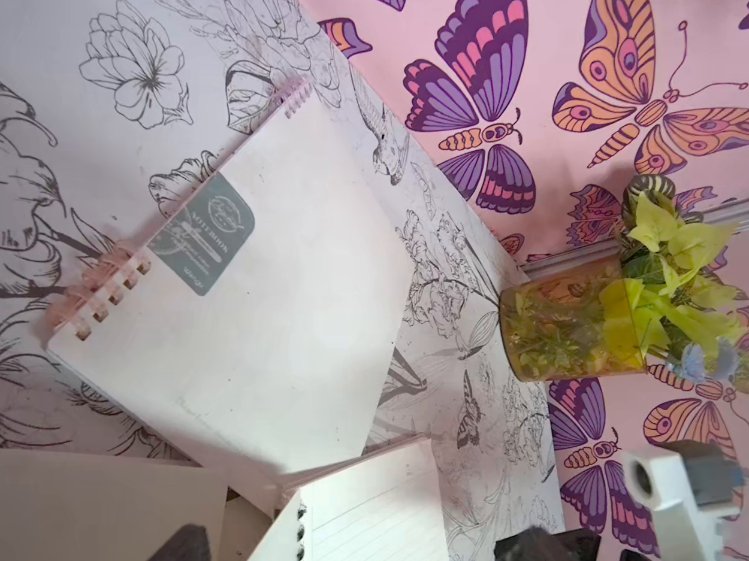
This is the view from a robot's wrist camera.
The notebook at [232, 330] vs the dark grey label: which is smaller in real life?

dark grey label

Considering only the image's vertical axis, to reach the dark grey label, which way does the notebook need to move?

up

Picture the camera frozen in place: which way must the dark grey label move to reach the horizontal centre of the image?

right

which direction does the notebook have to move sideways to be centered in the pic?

right

